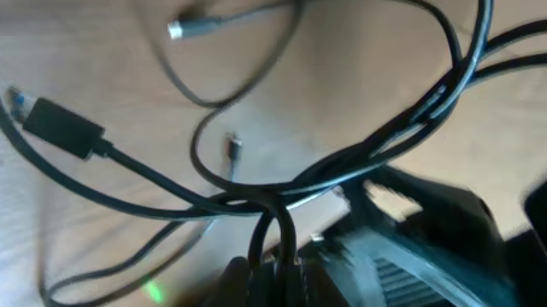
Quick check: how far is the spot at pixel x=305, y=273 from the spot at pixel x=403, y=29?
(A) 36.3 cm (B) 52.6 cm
(B) 52.6 cm
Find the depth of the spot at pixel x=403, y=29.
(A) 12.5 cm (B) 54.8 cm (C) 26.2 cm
(B) 54.8 cm
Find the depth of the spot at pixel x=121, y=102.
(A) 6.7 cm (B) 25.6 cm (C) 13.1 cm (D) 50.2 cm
(B) 25.6 cm
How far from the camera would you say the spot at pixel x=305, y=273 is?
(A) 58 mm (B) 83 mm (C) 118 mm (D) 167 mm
(B) 83 mm
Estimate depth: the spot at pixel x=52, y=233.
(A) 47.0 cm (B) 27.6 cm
(B) 27.6 cm
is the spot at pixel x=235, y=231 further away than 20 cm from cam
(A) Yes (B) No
(A) Yes
